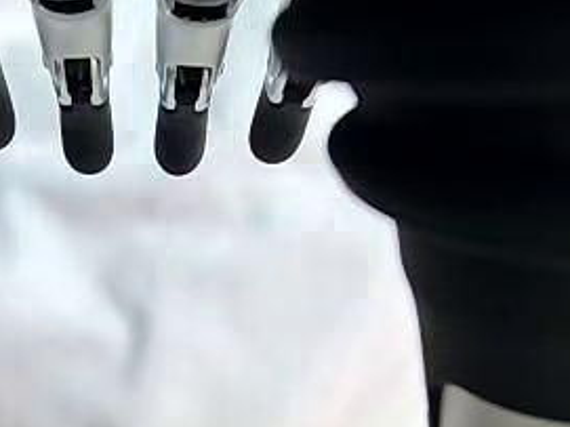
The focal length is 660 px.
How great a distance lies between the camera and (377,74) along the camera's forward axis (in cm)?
5.4

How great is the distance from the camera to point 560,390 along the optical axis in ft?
0.189

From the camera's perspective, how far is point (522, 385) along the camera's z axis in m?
0.059

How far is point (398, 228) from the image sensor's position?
61 mm

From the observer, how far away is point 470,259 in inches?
2.21

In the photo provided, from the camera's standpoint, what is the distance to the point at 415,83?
0.052m

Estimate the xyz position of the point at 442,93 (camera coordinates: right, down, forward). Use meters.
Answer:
(0.011, -0.008, 0.051)

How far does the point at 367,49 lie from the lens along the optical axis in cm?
5.3

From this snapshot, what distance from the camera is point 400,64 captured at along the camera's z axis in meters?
0.052

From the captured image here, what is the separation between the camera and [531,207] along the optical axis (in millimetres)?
51

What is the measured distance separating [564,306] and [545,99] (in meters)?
0.016

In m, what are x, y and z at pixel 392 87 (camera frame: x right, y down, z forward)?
(0.008, -0.009, 0.054)

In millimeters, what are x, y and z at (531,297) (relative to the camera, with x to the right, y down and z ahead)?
(19, 7, 55)
